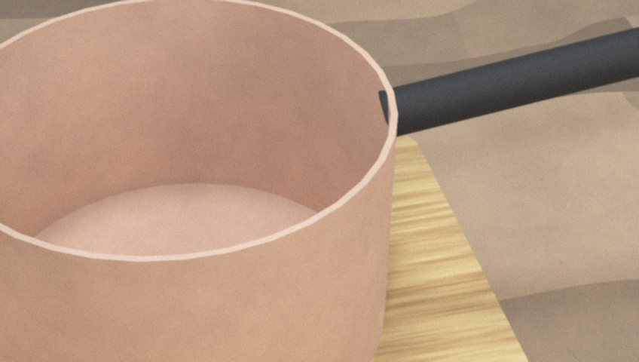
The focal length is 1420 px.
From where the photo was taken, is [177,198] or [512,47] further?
[512,47]

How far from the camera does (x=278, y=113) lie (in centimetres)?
71.9

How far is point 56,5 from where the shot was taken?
36.12 inches

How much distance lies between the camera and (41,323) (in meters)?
0.575

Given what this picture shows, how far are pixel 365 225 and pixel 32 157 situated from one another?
0.199 metres

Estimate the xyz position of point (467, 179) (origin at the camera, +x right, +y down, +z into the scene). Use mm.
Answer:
(80, -1, 768)

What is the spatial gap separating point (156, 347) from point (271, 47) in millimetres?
191

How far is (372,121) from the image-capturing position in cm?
66.0

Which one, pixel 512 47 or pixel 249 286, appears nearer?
pixel 249 286

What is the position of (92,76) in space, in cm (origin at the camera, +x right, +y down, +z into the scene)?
(-11.3, -5.2, 70.6)

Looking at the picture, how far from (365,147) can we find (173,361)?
0.158 m

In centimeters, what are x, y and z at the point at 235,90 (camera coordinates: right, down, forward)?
(-4.3, -4.6, 72.1)

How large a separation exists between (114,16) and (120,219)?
10.8cm

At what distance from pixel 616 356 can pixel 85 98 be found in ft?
0.943

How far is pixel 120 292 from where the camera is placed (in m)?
0.549

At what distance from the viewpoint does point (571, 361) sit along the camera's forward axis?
657 millimetres

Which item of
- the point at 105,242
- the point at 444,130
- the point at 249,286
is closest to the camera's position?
the point at 249,286

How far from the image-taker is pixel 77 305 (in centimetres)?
55.9

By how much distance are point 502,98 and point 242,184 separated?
18.2 centimetres

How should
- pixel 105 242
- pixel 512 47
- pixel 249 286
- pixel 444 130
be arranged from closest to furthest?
1. pixel 249 286
2. pixel 105 242
3. pixel 444 130
4. pixel 512 47

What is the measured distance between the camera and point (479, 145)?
793 millimetres

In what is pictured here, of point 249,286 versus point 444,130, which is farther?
point 444,130

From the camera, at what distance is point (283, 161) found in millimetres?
735
